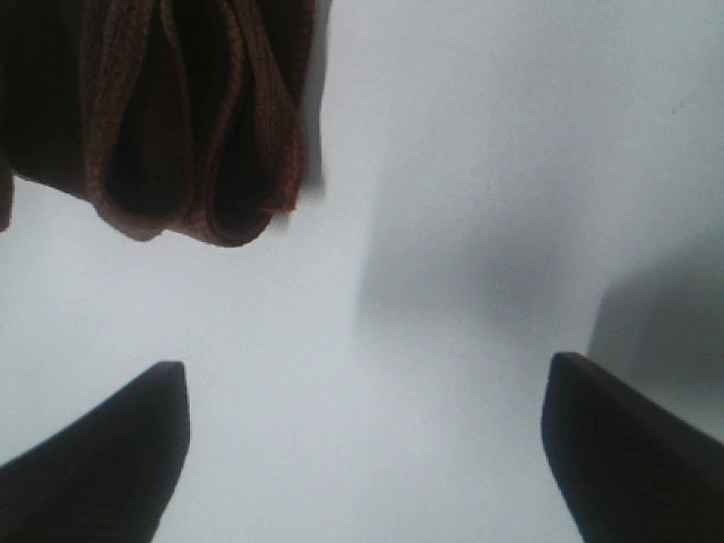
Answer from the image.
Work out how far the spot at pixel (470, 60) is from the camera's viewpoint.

Roughly 137 mm from the viewpoint.

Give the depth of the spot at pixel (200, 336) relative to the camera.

I'd estimate 198 mm.

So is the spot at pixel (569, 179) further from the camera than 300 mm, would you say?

Nope.

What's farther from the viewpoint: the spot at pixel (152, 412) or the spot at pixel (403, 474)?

That's the spot at pixel (403, 474).

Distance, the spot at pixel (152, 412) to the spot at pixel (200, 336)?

99 mm or so.

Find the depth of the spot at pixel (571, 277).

It's about 135 mm away.

